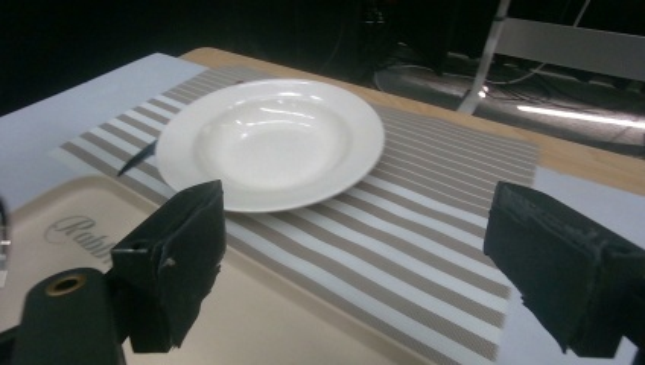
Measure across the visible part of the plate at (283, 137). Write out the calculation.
Physical size ≈ 20.6 cm
Edge pixels: (157, 161), (383, 129)
Apparent size = sqrt((383 - 157)^2 + (161 - 129)^2) = 228 px
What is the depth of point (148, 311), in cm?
6.3
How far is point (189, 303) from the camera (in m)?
0.072
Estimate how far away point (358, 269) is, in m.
0.245
